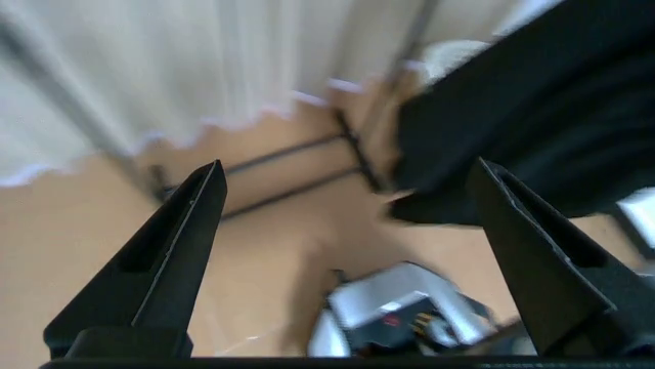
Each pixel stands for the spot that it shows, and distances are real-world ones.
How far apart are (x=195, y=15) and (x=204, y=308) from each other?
862mm

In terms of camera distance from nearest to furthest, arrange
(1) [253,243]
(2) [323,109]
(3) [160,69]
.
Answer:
1. (3) [160,69]
2. (1) [253,243]
3. (2) [323,109]

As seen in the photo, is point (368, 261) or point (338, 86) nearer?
point (368, 261)

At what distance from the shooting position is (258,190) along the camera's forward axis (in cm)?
125.2

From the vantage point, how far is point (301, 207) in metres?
1.25

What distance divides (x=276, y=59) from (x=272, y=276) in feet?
2.36

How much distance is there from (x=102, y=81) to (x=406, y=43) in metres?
1.09

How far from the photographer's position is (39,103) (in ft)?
3.16

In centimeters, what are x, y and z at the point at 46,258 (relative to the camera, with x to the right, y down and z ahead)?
(-89.5, 24.6, 107.6)

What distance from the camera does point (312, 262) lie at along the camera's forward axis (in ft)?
3.85

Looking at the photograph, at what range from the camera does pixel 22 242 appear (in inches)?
42.82

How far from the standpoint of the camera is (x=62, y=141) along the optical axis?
112.4 centimetres

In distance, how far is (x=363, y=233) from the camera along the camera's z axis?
4.059ft

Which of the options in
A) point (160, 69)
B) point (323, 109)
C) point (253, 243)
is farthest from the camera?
point (323, 109)

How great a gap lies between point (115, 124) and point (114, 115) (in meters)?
0.04

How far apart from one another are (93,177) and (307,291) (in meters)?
0.87

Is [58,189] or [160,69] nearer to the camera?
[160,69]

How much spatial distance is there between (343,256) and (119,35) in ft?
3.03

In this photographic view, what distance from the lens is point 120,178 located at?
1213 millimetres

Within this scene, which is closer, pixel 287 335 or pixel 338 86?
pixel 287 335

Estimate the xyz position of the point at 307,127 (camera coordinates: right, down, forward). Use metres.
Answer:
(-0.066, -0.229, 1.390)

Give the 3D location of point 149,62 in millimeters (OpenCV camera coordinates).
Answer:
(-467, -325, 900)

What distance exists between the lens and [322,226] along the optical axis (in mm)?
1228
